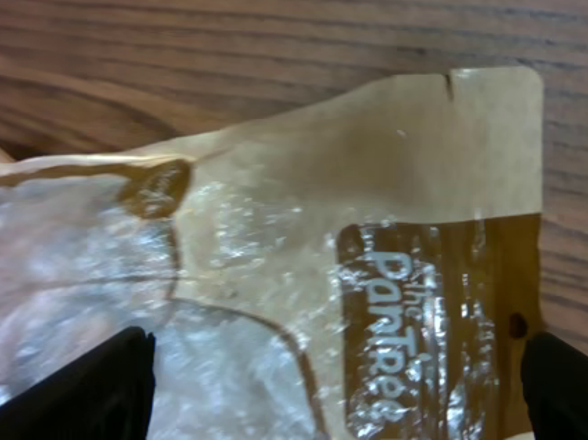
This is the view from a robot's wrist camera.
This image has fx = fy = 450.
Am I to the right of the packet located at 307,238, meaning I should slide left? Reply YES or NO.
YES
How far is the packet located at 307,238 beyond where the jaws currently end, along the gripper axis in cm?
4.2 centimetres or so.
